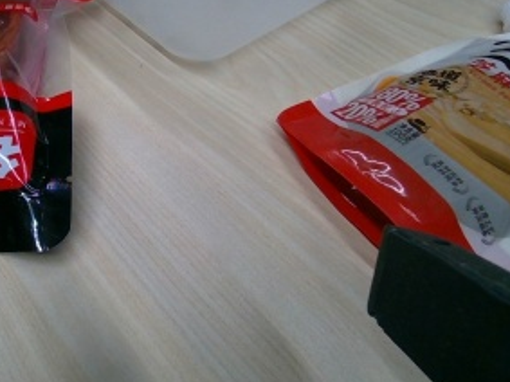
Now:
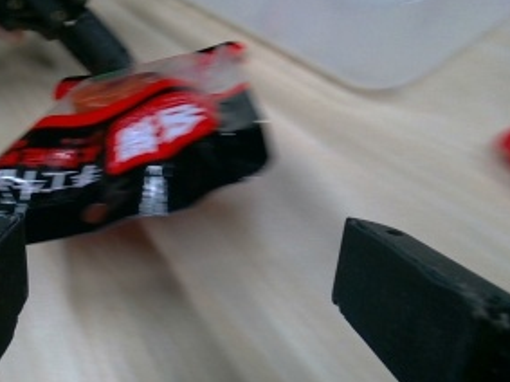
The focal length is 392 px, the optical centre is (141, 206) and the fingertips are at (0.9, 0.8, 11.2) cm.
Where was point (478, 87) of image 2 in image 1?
[275, 70]
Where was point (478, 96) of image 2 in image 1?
[274, 78]
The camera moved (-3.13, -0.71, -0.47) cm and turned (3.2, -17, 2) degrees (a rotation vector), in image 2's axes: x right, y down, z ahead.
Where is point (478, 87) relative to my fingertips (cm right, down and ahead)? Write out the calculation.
In image 1: (275, 70)
Lens distortion: small
With the camera's turn undone = (275, 70) rotated by (-3.2, 17, -2) degrees = (414, 67)
Disparity in x = 414 - 478 = -64 px
Pixels from centre = 414 - 141 = 273 px
Depth = (focal length · move right - pixels from centre · move ahead) / disparity = (392 · (-3.13) - 273 · (-0.47)) / (-64) = (-1226.96 - (-128.31)) / (-64) = -1098.65 / (-64) = 17.2 cm
Right of the camera = (x - centre x) · depth / focal length = (478 - 141) · 17.2 / 392 = 14.8 cm
Down from the camera = (y - centre y) · depth / focal length = (87 - 206) · 17.2 / 392 = -5.2 cm
Offset = (right, down, depth) - fingertips = (14.8, -5.2, 17.2) - (0.9, 0.8, 11.2) = (13.9, -6.0, 6.0) cm
Between the fingers? no
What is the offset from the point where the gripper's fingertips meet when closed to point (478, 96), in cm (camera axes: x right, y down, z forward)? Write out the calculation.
In image 1: (274, 78)
Lens distortion: small
With the camera's turn undone = (274, 78) rotated by (-3.2, 17, -2) degrees = (414, 76)
Disparity in x = 414 - 478 = -64 px
Pixels from centre = 414 - 141 = 273 px
Depth = (focal length · move right - pixels from centre · move ahead) / disparity = (392 · (-3.13) - 273 · (-0.47)) / (-64) = (-1226.96 - (-128.31)) / (-64) = -1098.65 / (-64) = 17.2 cm
Right of the camera = (x - centre x) · depth / focal length = (478 - 141) · 17.2 / 392 = 14.8 cm
Down from the camera = (y - centre y) · depth / focal length = (96 - 206) · 17.2 / 392 = -4.8 cm
Offset = (right, down, depth) - fingertips = (14.8, -4.8, 17.2) - (0.9, 0.8, 11.2) = (13.9, -5.6, 6.0) cm
Between the fingers? no
